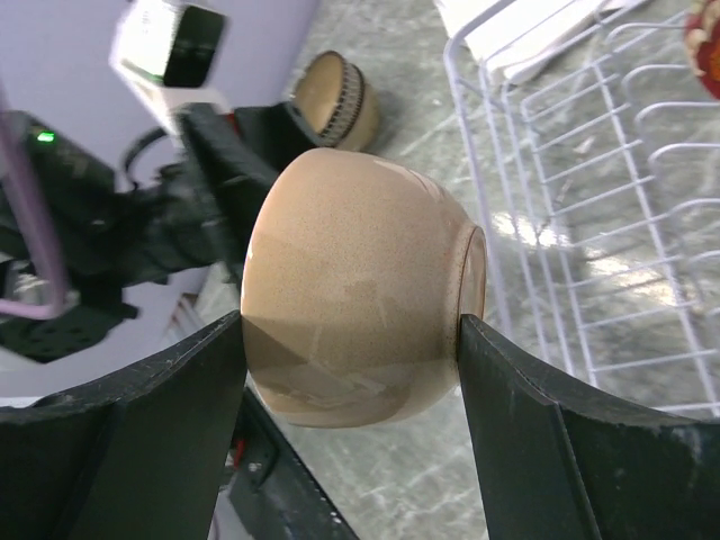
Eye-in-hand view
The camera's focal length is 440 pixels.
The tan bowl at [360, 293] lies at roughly 0.134 m from the camera.
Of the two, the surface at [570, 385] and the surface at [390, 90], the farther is the surface at [390, 90].
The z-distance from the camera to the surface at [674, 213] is 0.308 m.
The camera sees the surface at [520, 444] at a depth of 0.086 m.
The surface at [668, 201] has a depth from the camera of 0.312 m.
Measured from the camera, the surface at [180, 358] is 0.101 m away.
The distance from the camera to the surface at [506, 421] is 0.094 m.
